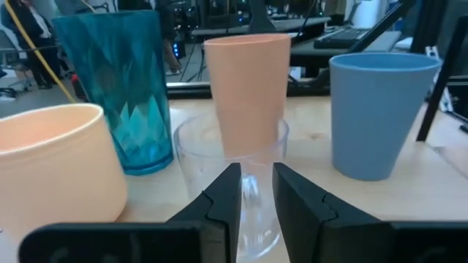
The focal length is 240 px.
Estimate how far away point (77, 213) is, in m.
0.16
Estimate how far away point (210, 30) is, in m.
1.07
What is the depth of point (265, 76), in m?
0.19
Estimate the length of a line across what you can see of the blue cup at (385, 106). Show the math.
Real span ≈ 12.1 cm
Opposite edges: (385, 53), (385, 178)
Span in pixels = 178 − 53 = 125 px
